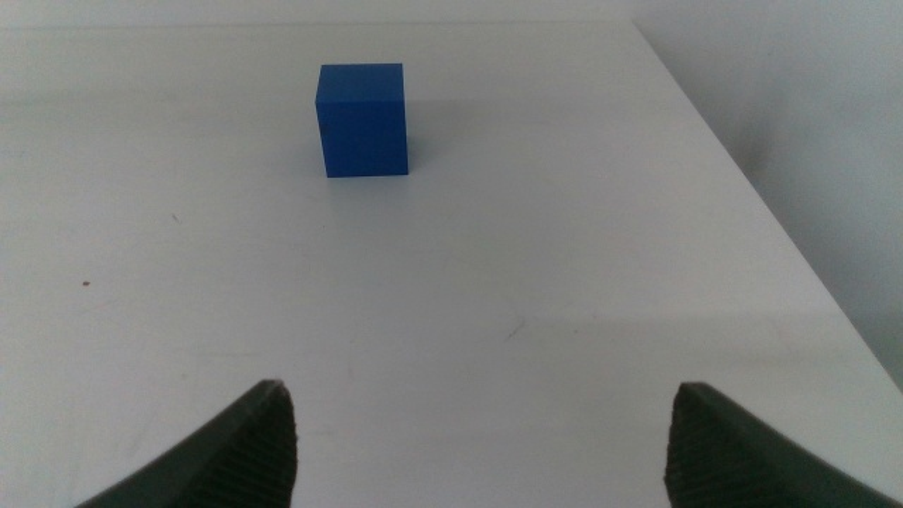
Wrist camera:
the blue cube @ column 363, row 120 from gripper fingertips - 28.1 cm
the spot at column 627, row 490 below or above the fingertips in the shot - below
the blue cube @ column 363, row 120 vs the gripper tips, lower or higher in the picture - higher
